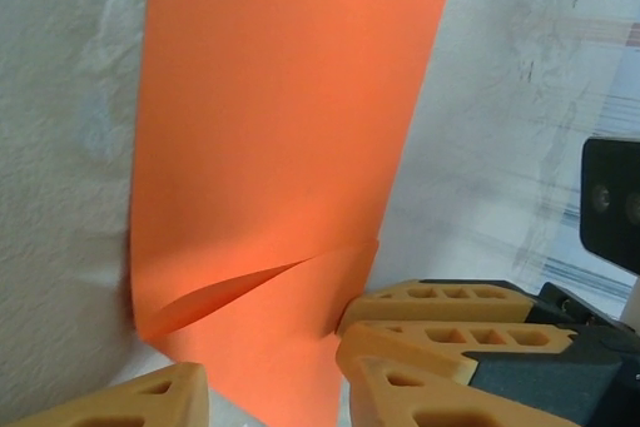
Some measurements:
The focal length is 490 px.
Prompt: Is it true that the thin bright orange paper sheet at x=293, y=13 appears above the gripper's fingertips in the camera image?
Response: Yes.

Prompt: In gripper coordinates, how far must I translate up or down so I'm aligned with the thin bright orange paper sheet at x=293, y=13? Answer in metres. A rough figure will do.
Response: Up by 0.06 metres.

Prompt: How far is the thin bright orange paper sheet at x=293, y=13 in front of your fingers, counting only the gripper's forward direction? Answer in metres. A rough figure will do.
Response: Approx. 0.04 metres.

